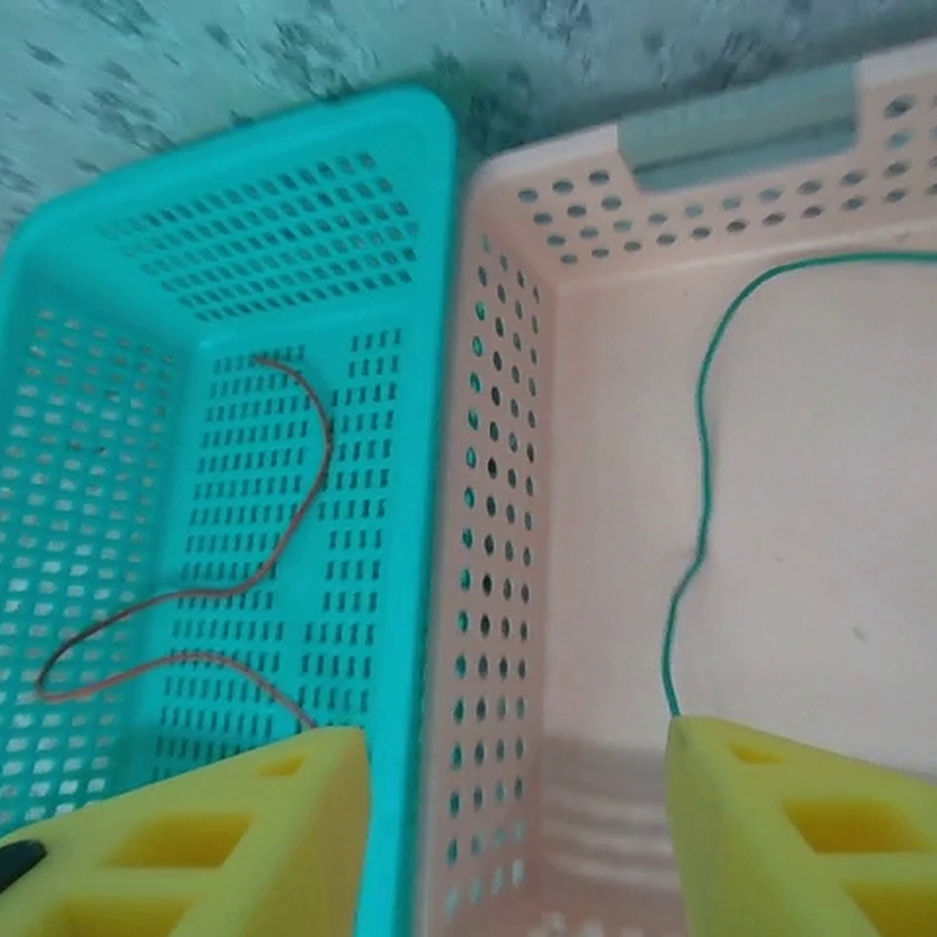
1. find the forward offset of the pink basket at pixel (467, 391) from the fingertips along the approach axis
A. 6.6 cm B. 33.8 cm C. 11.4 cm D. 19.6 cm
D
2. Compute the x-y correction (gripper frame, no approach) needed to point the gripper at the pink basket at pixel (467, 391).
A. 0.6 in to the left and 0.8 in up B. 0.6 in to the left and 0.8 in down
B
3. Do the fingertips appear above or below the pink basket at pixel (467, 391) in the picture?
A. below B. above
A
